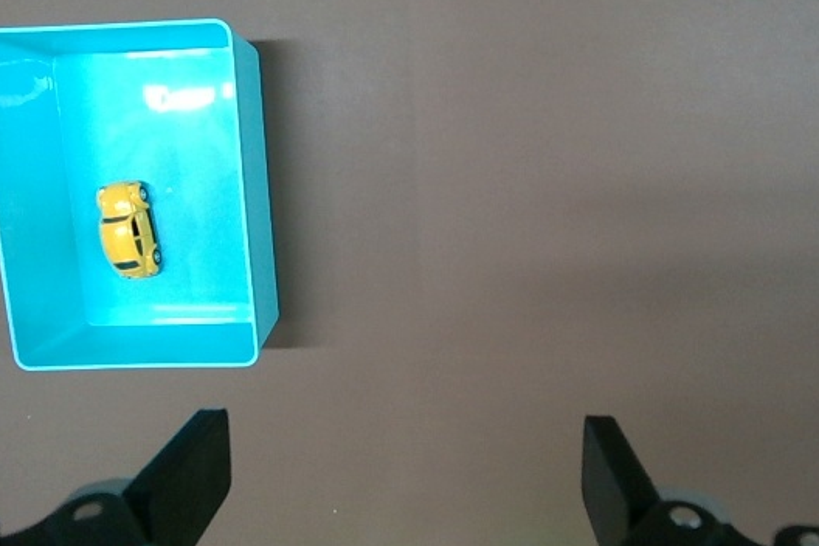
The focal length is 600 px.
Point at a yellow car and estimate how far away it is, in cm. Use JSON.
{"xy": [132, 250], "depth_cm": 63.0}
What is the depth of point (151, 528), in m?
0.114
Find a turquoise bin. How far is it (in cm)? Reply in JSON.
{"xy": [87, 107], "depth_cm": 63.7}
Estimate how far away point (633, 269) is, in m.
0.650
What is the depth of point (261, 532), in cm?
71.1
